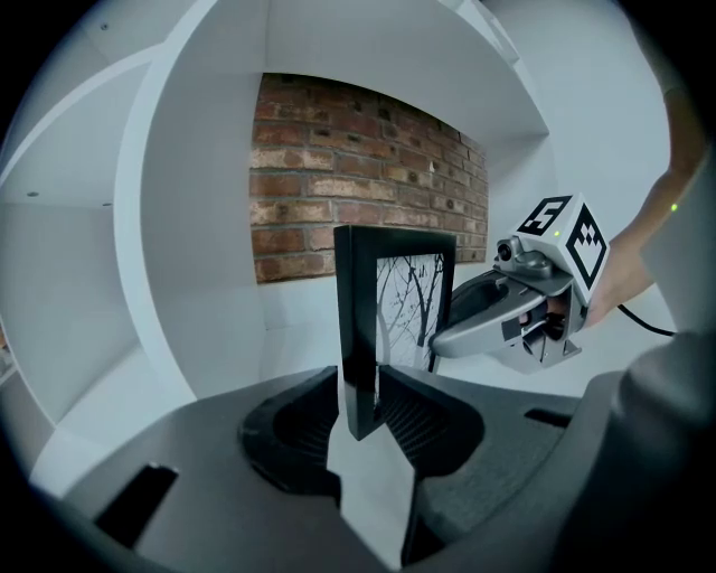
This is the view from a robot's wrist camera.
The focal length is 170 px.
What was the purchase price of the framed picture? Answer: The photo cannot show its price.
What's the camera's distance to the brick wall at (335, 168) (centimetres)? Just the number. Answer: 35.0
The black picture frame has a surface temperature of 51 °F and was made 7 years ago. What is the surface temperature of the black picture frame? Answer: The surface temperature of the black picture frame is 51 °F.
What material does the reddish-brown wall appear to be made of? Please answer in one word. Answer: Brick
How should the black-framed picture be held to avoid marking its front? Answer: By the edges of its frame.
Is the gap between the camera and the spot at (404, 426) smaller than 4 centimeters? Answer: No.
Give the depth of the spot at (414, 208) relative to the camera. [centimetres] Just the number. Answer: 46.5
